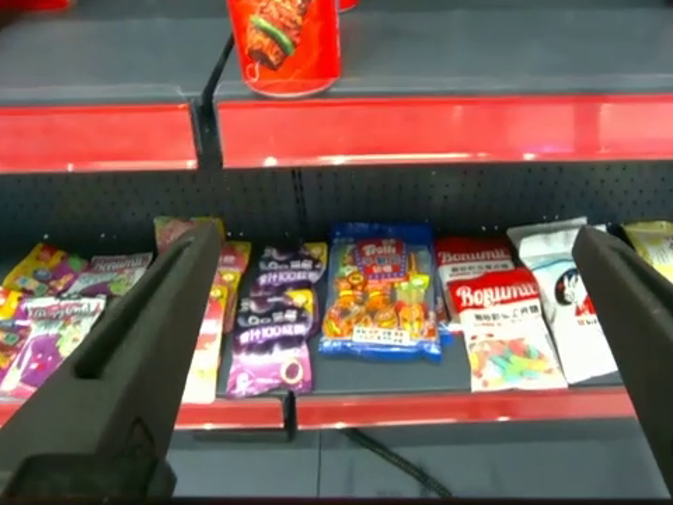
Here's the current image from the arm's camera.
Of the spot at pixel 260,155 and the spot at pixel 318,239, which has the smaller depth? Tell me briefly.
The spot at pixel 260,155, it seems.

For this image, determine the depth of the white bag at 555,274. In m, please. Tell me briefly.
Maybe 0.640 m.

Distance of the spot at pixel 286,268 from the lens? In m, please. Tell me briefly.
Depth: 0.719 m.

Find the distance between the spot at pixel 145,32 and the camera. In m, please. Answer in a sentence.
It's about 0.379 m away.

Work out whether the spot at pixel 666,364 or the spot at pixel 325,206 is the more distant one. Tell me briefly.
the spot at pixel 325,206

Camera distance of the spot at pixel 557,251? In m, please. Tell me briefly.
Depth: 0.662 m.

